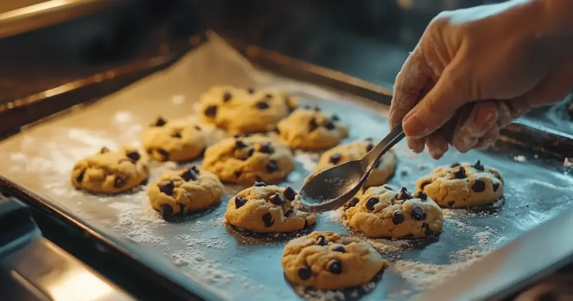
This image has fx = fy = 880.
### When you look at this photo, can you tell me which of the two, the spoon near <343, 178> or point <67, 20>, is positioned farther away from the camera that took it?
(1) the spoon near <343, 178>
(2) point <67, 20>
(2)

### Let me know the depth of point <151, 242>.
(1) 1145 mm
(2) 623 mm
(2)

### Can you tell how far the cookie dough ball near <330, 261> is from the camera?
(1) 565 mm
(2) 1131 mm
(1)

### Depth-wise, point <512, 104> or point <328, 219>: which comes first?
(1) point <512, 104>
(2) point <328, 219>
(1)

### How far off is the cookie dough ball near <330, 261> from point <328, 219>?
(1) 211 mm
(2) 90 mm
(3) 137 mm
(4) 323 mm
(2)

